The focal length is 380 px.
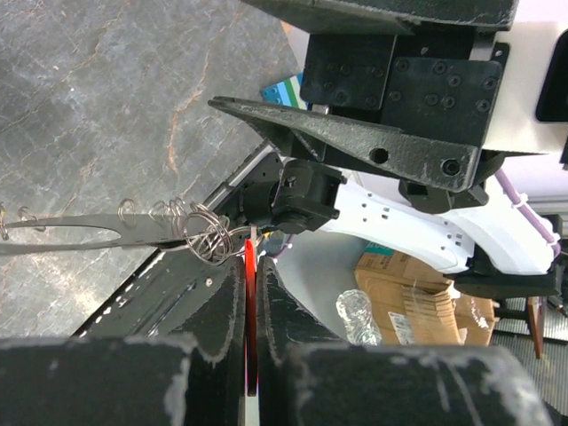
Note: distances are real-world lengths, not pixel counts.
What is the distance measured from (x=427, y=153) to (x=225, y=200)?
378 millimetres

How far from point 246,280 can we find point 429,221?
16.71 inches

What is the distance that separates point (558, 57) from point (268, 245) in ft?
1.524

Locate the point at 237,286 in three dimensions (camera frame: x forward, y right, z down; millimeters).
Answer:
(106, -13, 20)

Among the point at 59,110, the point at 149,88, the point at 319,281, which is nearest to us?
the point at 59,110

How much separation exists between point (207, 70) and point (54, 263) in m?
0.314

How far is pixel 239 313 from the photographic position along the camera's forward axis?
8.8 cm

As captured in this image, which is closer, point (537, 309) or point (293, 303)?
point (293, 303)

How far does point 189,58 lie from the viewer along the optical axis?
0.493 metres

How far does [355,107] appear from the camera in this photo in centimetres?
21.0

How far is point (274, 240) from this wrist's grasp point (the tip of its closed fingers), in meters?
0.466

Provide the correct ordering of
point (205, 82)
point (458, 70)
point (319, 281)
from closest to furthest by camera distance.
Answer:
point (458, 70), point (205, 82), point (319, 281)

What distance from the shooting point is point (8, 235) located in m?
0.327

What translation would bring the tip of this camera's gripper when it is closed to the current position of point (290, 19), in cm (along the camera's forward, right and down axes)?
(3.9, 1.5, -11.3)

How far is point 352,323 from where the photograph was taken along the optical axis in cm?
74.8

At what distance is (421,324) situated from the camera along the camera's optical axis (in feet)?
2.461

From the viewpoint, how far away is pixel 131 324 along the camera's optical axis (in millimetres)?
418

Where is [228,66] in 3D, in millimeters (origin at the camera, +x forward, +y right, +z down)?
(547, -81, -211)

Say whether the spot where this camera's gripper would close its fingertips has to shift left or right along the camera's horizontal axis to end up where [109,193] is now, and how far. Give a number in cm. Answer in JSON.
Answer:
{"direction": "left", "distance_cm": 17.7}

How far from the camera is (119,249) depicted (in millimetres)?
410

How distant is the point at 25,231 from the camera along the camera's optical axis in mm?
338

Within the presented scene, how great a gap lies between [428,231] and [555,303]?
12.195 feet

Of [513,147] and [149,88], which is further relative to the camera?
[149,88]

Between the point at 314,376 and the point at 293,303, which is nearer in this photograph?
the point at 314,376

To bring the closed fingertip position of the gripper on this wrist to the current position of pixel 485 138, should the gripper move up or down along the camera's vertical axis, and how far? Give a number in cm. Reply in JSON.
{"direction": "up", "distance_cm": 5.4}

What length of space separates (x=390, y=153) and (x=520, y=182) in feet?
2.007

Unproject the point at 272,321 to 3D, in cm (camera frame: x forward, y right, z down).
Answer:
(8.2, -0.3, 2.3)
